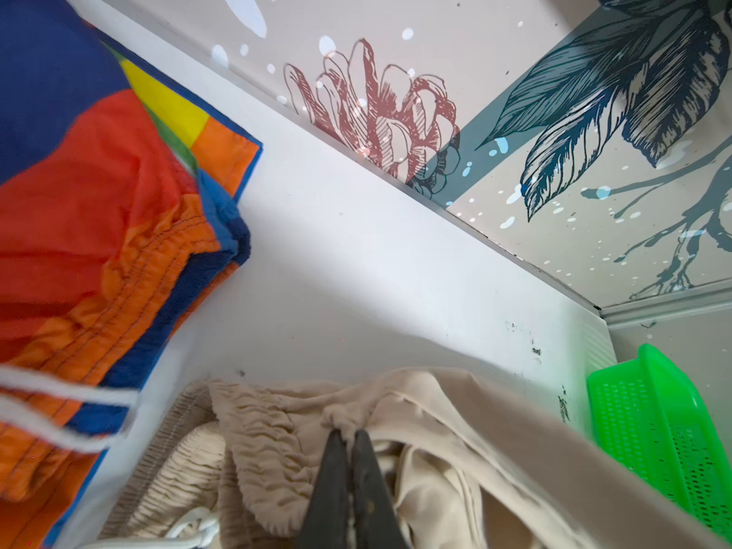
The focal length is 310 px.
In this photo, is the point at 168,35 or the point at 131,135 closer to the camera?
the point at 131,135

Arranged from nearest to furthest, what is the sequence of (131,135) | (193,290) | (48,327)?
(48,327) → (131,135) → (193,290)

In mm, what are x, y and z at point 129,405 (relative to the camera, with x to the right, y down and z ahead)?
(-125, 65, 156)

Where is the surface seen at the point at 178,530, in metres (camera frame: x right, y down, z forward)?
(-0.094, 0.119, 0.151)

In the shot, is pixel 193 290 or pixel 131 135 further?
pixel 193 290

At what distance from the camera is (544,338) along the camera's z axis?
0.539 meters

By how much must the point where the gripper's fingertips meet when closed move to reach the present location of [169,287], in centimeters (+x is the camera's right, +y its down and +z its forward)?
(-10.9, -4.1, 8.0)

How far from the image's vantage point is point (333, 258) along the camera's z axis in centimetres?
31.8

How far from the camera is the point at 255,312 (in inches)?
9.84

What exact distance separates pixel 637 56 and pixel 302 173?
36.3 centimetres

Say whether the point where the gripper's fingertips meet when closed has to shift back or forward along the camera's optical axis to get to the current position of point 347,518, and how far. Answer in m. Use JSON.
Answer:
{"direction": "back", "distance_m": 0.027}

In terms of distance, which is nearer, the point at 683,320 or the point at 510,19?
the point at 510,19

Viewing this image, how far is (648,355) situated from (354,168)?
527mm

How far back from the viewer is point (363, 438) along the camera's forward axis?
0.089 m

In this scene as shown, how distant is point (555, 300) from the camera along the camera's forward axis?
615 millimetres

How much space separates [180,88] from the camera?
0.826 feet

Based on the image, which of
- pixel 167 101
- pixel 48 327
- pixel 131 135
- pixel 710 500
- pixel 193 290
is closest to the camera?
pixel 48 327

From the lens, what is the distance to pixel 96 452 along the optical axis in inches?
6.26

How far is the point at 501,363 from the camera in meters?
0.442

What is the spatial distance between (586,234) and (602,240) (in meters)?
0.038

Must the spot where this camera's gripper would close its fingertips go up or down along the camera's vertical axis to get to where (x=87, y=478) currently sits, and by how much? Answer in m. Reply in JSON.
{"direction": "down", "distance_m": 0.052}

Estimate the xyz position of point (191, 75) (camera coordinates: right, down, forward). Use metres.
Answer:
(-0.167, -0.177, 0.279)

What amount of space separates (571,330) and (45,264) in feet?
2.400

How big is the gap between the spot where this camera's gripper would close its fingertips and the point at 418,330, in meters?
0.275

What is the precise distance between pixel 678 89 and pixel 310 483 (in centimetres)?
51.1

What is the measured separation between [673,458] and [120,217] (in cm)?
65.4

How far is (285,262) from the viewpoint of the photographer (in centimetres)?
28.1
